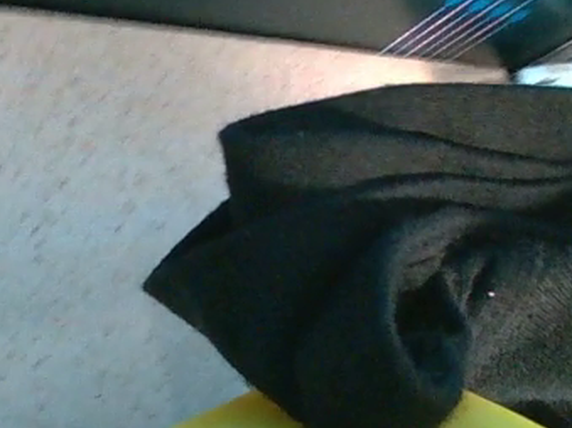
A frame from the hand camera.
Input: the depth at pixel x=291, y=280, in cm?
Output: around 7.8 cm
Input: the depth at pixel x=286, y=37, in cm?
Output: around 48.5 cm
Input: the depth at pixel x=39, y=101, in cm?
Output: around 34.0 cm
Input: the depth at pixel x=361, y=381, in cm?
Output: around 6.8 cm
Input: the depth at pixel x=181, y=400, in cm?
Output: around 33.4 cm
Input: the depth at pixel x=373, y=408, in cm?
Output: around 6.7 cm
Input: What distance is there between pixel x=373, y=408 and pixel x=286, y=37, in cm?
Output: around 44.4 cm
